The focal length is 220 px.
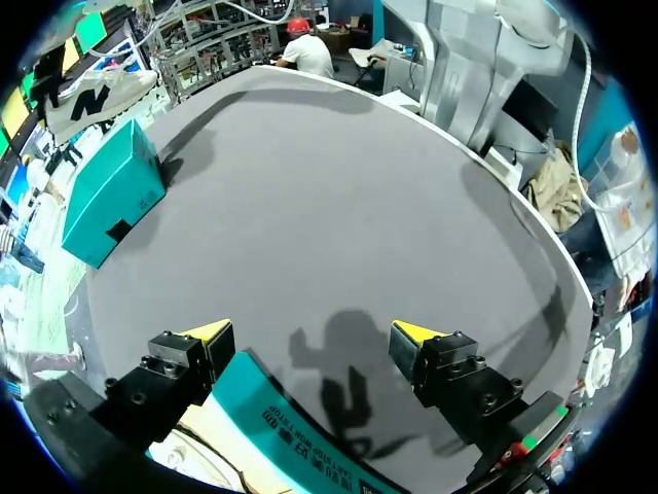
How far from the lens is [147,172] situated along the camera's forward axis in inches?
13.29

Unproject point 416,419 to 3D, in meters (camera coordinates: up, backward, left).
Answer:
(-0.240, -0.209, -0.132)

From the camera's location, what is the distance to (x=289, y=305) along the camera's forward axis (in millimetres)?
294

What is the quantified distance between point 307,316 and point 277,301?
49mm

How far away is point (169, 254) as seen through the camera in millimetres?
339

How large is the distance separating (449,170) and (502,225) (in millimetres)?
165

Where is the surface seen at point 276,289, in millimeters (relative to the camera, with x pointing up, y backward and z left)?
(-62, -304, 66)

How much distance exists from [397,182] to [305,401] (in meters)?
0.389

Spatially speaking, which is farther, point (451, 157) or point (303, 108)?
point (303, 108)

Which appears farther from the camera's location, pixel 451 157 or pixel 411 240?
pixel 451 157

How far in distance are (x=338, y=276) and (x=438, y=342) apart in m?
0.234

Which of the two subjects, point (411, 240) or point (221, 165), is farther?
point (221, 165)

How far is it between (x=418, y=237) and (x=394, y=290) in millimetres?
100

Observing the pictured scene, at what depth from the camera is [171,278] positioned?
0.318m

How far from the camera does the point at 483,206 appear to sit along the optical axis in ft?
1.146

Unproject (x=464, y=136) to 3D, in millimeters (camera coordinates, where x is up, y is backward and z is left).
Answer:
(436, -647, -563)

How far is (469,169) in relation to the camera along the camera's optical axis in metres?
0.395

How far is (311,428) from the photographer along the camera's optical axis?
205 mm

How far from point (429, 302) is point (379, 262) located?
9.5 centimetres

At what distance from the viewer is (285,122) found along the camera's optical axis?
482 millimetres

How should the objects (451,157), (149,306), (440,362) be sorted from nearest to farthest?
(440,362)
(149,306)
(451,157)

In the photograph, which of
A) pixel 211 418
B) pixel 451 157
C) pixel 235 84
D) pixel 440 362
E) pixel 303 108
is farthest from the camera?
pixel 235 84

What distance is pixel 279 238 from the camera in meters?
0.339
